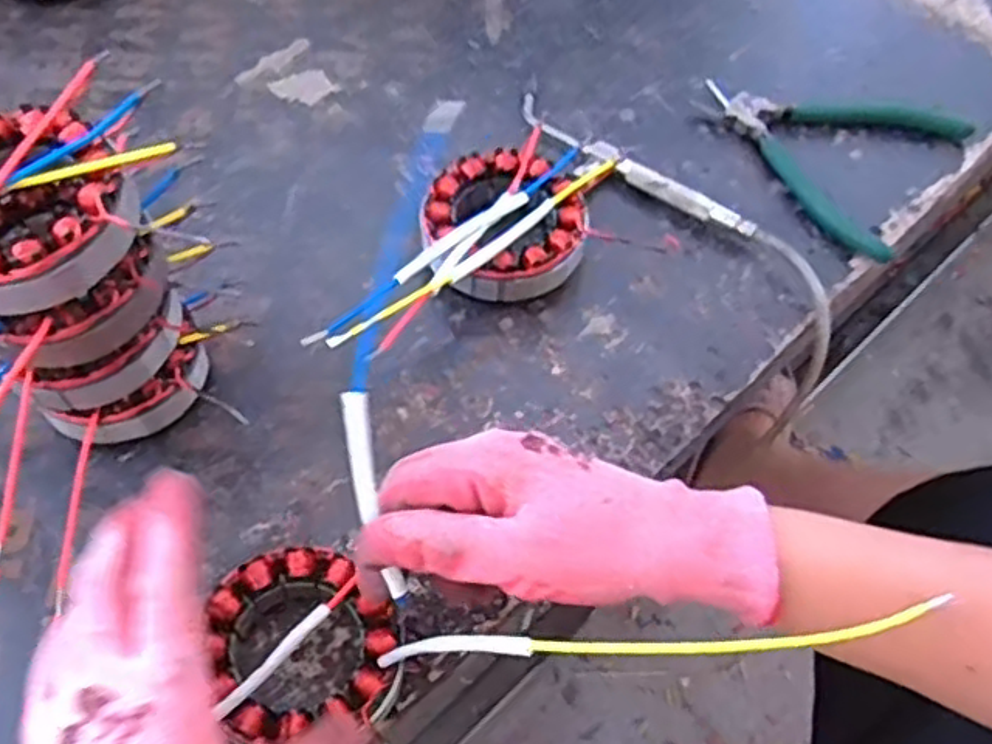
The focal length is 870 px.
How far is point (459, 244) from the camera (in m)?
0.445
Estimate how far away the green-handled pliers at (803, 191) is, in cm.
51.6
